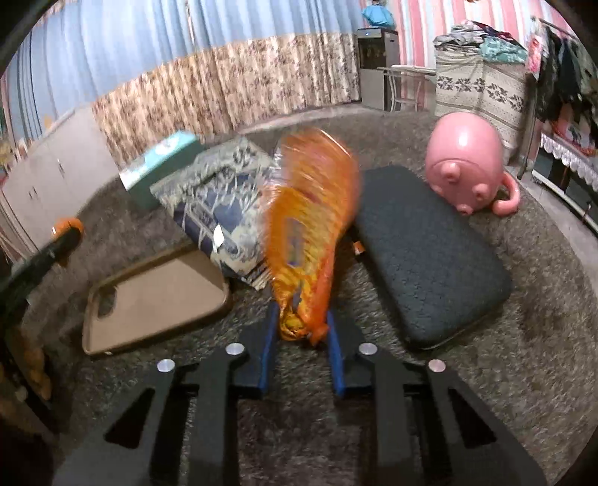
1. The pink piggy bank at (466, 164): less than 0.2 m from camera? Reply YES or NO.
YES
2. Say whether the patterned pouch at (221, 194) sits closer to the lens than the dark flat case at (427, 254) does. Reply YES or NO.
NO
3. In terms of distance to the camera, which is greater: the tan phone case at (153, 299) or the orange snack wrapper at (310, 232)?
Looks like the tan phone case.
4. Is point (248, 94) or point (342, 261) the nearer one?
That would be point (342, 261).
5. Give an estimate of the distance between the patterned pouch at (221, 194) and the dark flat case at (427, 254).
About 0.142 m apart.
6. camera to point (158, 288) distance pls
It's roughly 0.152 m from the lens.
